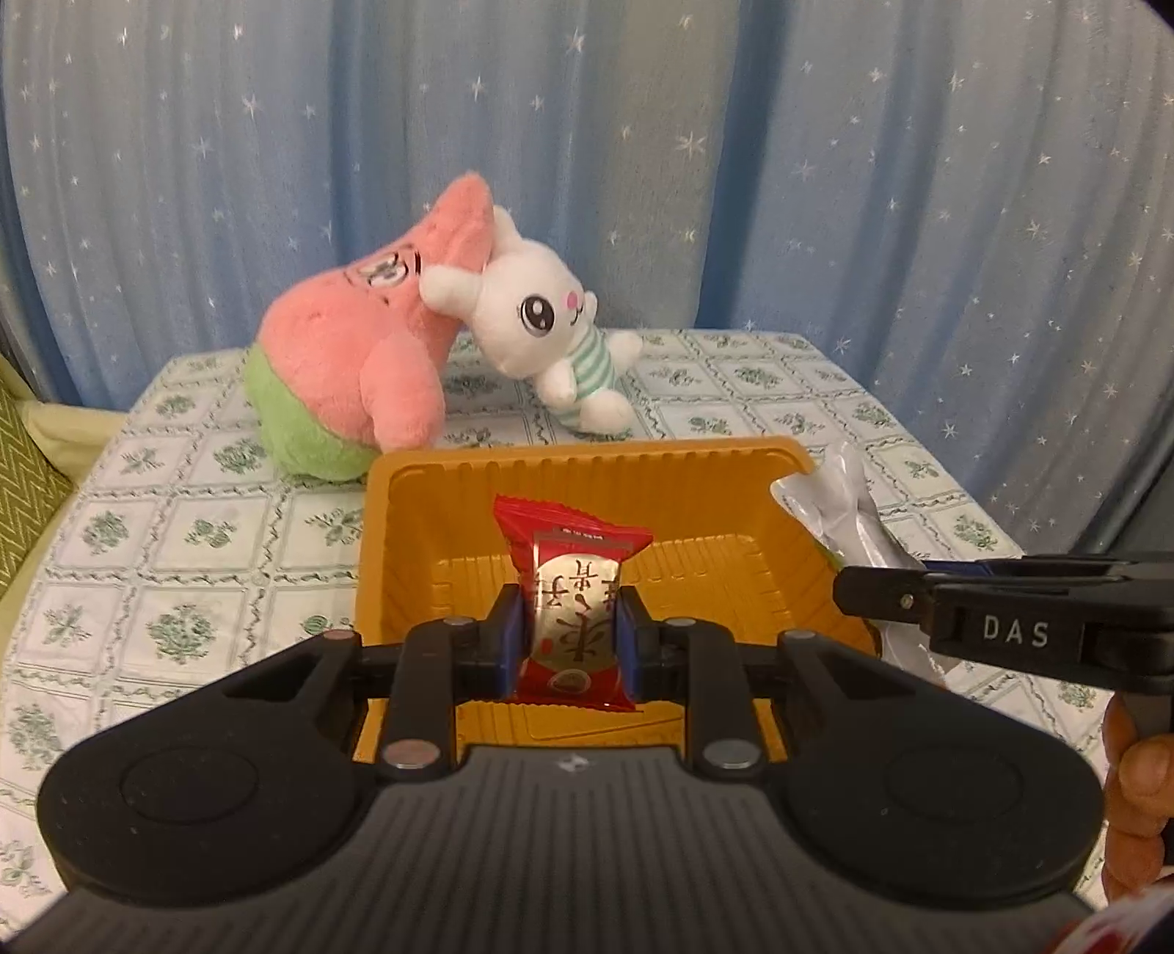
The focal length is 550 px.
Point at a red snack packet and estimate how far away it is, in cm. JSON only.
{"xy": [569, 555], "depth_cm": 14.6}
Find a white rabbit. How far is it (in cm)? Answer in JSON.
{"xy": [527, 312], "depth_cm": 36.9}
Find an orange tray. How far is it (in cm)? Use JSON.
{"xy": [727, 558], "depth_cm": 35.1}
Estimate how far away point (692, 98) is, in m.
0.47
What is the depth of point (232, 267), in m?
0.65
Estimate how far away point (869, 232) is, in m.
0.63
